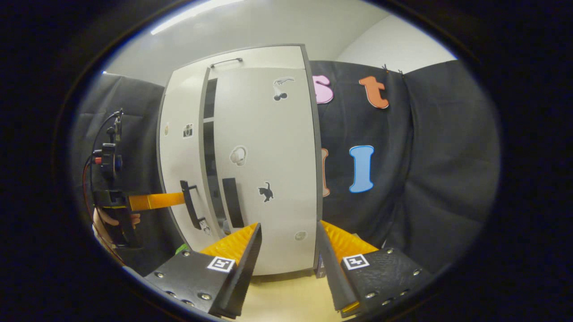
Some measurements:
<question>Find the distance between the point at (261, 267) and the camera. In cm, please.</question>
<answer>Around 41.3 centimetres.</answer>
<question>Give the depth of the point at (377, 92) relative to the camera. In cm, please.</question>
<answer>Approximately 61.7 centimetres.</answer>
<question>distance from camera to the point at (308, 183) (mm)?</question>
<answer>It's roughly 370 millimetres from the lens.</answer>
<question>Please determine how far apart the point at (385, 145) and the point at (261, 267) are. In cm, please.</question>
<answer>About 90.9 centimetres apart.</answer>
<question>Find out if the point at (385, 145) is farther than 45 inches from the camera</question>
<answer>no</answer>
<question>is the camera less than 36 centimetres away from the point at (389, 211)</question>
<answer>no</answer>
